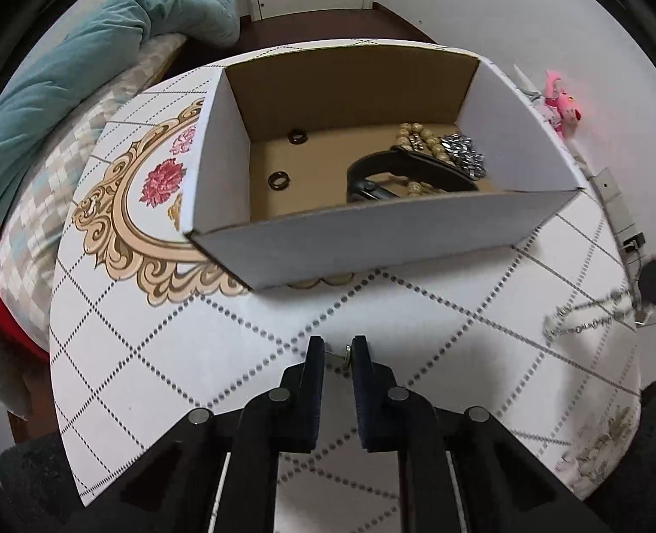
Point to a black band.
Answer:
(411,168)

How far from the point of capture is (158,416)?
11.8cm

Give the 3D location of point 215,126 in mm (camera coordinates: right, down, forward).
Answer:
(-53, -66, 104)

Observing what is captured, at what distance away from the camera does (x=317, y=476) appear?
0.107 m

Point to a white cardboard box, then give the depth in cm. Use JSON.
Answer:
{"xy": [376, 240], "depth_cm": 10.5}

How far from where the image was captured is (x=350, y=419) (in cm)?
11.8

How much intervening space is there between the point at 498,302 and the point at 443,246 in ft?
0.181

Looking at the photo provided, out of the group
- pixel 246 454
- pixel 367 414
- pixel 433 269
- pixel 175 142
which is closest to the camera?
pixel 246 454

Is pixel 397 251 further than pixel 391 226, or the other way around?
pixel 397 251

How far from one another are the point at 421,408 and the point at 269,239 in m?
0.074

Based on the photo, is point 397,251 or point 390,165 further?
point 390,165

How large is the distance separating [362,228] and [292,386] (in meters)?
0.061

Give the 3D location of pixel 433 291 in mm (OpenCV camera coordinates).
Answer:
(59, 14, 139)

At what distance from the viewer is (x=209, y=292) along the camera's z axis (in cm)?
14.3

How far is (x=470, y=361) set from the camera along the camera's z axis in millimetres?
124

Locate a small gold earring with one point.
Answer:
(345, 355)

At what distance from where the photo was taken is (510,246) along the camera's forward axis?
14.6cm

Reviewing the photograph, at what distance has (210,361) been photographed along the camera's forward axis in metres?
0.130

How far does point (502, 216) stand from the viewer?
0.099 metres

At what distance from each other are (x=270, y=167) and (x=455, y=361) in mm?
166
